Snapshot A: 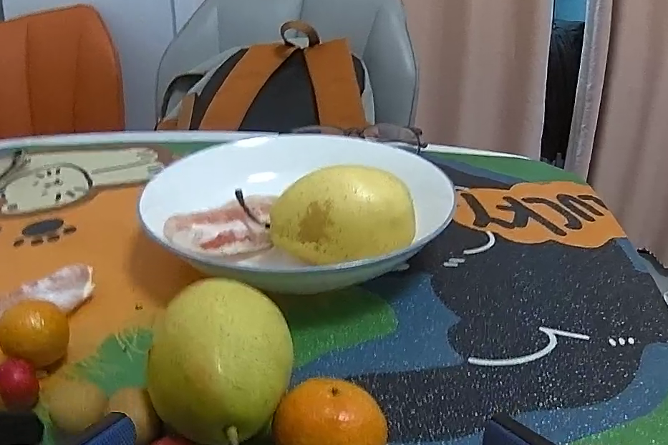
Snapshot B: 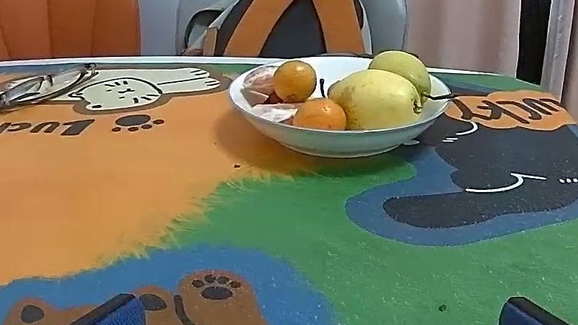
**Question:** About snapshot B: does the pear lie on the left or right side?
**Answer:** right

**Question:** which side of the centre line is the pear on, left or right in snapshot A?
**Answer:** left

